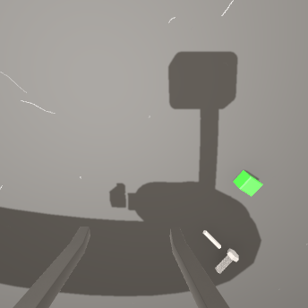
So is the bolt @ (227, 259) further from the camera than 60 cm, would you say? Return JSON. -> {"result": false}
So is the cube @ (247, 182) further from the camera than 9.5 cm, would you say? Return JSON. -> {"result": true}
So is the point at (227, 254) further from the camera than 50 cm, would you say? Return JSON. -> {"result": false}
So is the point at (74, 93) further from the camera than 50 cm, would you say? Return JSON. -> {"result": false}
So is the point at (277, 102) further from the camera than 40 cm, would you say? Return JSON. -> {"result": false}
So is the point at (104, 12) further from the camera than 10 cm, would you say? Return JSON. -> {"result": true}
